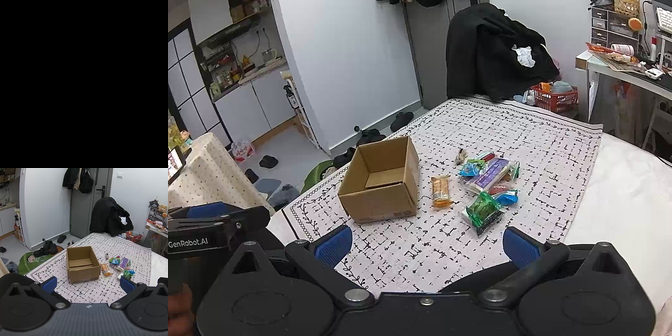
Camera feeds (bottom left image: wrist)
Say the depth of the green mat near (29, 262). Answer in inches. Return JSON.
Answer:
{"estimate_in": 46.6}
Now determine: pixel (39, 212) or the open brown cardboard box near (82, 264), which is farther from the camera? Return JSON.
Answer:
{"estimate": "pixel (39, 212)"}
How much distance lies between the open brown cardboard box near (82, 264) and the patterned cloth near (102, 288), point to point in inches? Return JSON.
Answer:
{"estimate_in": 7.9}
What is the direct line distance between the red basket near (134, 236) and the green mat near (29, 262) in inches? Return JSON.
Answer:
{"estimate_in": 52.5}
Need depth of the red basket near (134, 236) from the camera. Answer in inches. Return JSON.
Answer:
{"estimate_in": 32.6}
Which has the larger depth value, pixel (80, 175) or the black coat near (110, 217)? Return JSON.
Answer:
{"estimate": "pixel (80, 175)"}
Distance of the patterned cloth near (102, 288) from the lens in inches? Return JSON.
Answer:
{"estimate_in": 17.0}
